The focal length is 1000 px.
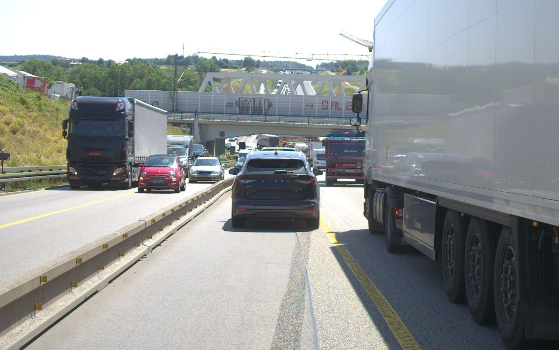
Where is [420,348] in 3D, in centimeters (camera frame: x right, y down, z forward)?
(114, 140, 798)

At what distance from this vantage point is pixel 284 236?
61.9 ft

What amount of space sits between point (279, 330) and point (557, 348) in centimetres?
282

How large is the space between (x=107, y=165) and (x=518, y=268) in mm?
35595

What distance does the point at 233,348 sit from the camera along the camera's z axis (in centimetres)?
789

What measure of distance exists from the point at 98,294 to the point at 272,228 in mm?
10384

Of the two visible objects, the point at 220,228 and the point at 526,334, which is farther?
the point at 220,228

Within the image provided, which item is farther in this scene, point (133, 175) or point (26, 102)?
point (26, 102)

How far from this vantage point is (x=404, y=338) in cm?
844

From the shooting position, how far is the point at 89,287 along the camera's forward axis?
389 inches

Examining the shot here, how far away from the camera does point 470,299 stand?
964cm

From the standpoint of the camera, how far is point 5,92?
73154 millimetres

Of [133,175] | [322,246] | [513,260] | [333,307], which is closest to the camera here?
[513,260]

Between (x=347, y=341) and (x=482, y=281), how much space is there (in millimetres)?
1633

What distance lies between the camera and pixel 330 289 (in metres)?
11.4

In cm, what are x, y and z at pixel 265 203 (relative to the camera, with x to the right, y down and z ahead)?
(-23, 61, 1935)

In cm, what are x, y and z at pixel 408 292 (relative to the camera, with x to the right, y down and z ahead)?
(147, 136, 1123)

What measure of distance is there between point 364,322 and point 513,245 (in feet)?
5.80

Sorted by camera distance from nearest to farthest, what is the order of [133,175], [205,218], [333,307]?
1. [333,307]
2. [205,218]
3. [133,175]

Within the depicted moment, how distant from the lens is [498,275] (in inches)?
341

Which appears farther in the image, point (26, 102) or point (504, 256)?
point (26, 102)

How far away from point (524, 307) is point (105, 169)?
3583 centimetres

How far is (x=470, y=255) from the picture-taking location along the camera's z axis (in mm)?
9743
